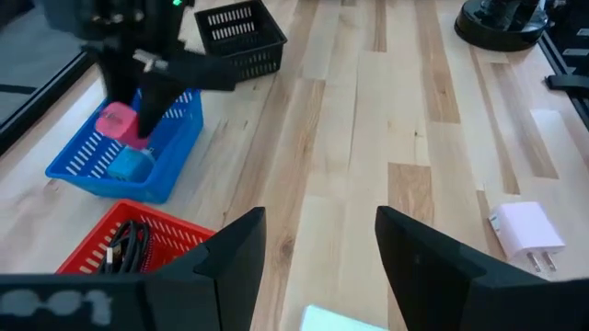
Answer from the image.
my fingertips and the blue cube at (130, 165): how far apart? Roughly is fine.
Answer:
11 in
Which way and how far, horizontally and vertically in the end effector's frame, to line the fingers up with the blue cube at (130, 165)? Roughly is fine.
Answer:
left: 8 in, then down: 2 in
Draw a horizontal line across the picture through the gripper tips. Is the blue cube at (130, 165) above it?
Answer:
yes
